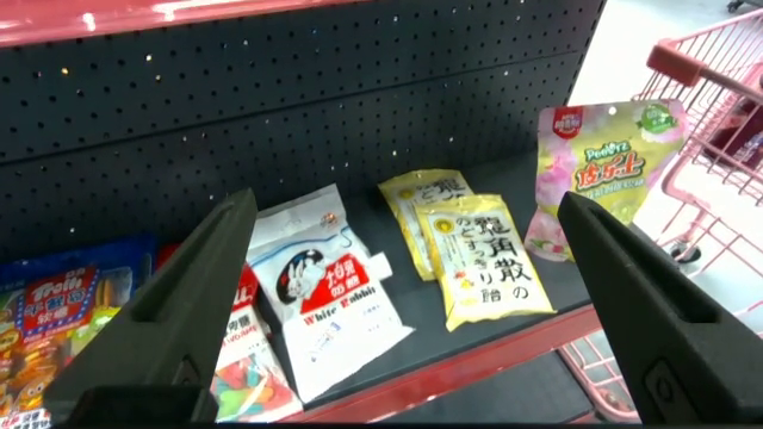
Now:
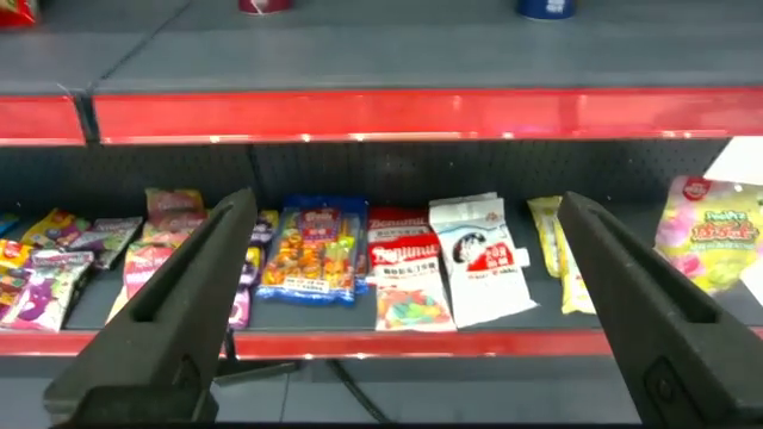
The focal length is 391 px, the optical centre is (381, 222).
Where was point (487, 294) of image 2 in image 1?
[338, 339]
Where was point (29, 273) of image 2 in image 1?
out of view
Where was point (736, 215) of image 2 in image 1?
[618, 146]
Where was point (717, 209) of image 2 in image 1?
[596, 143]
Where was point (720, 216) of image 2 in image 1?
[602, 152]
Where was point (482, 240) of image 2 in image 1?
[318, 258]
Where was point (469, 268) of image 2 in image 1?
[304, 307]
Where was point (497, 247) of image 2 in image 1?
[341, 262]
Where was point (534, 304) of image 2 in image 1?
[409, 330]
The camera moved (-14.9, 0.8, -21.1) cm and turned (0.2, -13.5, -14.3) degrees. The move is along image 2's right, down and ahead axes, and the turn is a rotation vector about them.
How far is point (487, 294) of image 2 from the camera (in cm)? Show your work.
In image 1: (338, 339)
Lens distortion: small
With the camera's turn undone = (338, 339) rotated by (-0.2, 13.5, 14.3) degrees = (402, 337)
Disparity in x = 402 - 487 = -85 px
Pixels from centre = 402 - 381 = 21 px
Depth = (focal length * move right - pixels from centre * move ahead) / disparity = (391 * (-14.9) - 21 * (-21.1)) / (-85) = (-5825.9 - (-443.1)) / (-85) = -5382.8 / (-85) = 63.3 cm
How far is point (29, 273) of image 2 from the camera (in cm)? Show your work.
In image 1: out of view, so can't triangulate
Depth by eye ~ 71.6 cm
